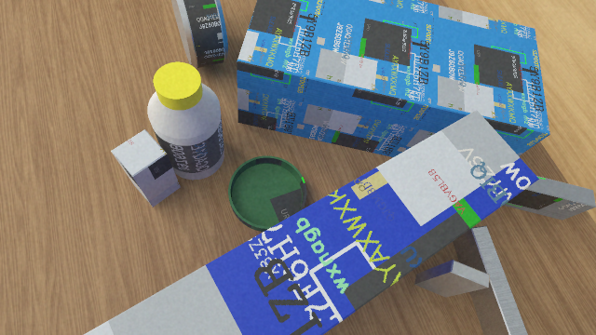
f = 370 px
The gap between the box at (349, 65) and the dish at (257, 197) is 3 centimetres.
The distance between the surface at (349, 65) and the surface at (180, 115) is 13 centimetres.
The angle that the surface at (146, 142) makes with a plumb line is 90 degrees.
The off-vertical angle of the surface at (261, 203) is 90 degrees.
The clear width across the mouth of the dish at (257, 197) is 6 centimetres.
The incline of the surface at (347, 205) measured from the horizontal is 0 degrees.
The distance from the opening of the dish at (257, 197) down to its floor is 1 centimetre.
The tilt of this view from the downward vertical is 26 degrees.
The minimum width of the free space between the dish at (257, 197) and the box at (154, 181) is 4 centimetres.
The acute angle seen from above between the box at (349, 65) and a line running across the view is 10 degrees.
